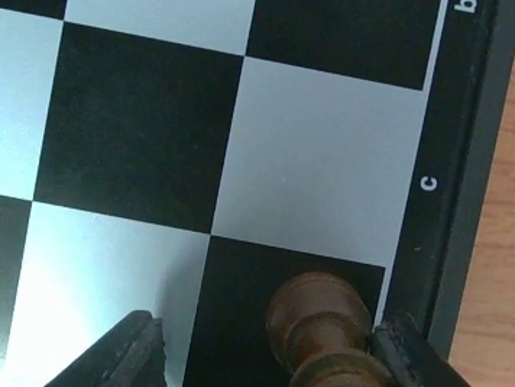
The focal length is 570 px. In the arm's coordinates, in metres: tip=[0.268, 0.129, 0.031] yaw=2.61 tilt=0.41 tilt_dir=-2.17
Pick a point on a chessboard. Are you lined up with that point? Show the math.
Chessboard: pixel (167, 57)
Going straight down, the gripper lands at: (271, 348)
Error right in the picture ≈ -0.018 m
Error up in the picture ≈ 0.049 m
Picture right, in the arm's axes = (cos(yaw), sin(yaw)) = (cos(2.61), sin(2.61)) = (-0.862, 0.507)
Picture up, in the arm's axes = (-sin(yaw), cos(yaw)) = (-0.507, -0.862)
Move = error right * picture right + error up * picture up = -0.018 * (-0.862, 0.507) + 0.049 * (-0.507, -0.862) = (-0.009, -0.051) m
Target = tip + move = (0.268, 0.129) + (-0.009, -0.051) = (0.259, 0.078) m
Distance to move = sqrt((-0.009)^2 + (-0.051)^2) = 0.052 m
Lined up (within 0.02 m)? 0.052 >= 0.02, so no
